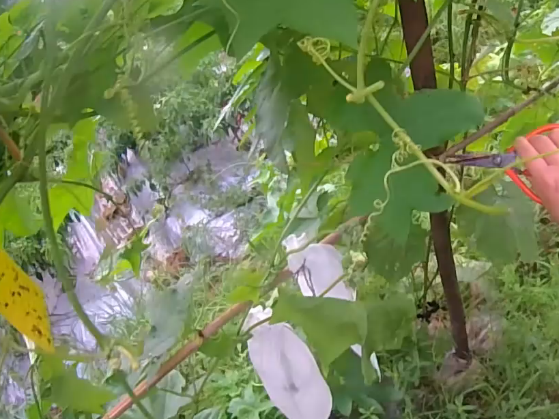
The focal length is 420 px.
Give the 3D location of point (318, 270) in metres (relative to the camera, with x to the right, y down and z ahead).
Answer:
(0.052, 0.081, 0.552)

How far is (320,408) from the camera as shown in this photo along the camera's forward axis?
2.099 ft

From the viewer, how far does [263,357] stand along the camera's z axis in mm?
586

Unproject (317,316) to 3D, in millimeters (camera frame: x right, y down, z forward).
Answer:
(38, 113, 437)

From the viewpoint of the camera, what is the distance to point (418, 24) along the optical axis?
1.756 feet

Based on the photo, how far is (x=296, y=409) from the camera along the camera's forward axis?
1.931 feet

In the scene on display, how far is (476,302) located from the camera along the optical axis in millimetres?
1326

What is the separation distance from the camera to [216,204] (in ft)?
7.962

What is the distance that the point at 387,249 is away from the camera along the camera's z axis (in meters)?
0.870

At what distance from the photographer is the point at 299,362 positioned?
2.006 feet

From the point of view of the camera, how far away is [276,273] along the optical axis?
1.831ft

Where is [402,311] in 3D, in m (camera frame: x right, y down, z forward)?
(0.142, 0.120, 0.471)

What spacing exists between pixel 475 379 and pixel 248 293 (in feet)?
3.378
